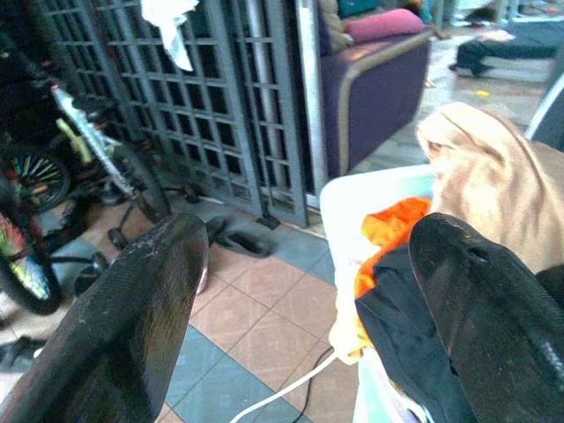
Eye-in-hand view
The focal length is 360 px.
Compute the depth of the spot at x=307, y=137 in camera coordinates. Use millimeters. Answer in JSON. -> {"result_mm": 1158}
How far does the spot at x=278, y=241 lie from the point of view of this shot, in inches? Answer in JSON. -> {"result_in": 47.2}
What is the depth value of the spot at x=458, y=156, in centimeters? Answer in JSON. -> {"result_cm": 28.1}
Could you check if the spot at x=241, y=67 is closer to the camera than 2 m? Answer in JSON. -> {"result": true}
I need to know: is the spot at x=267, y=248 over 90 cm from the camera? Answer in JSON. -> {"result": true}
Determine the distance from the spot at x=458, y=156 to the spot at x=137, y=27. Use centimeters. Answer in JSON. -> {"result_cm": 127.0}
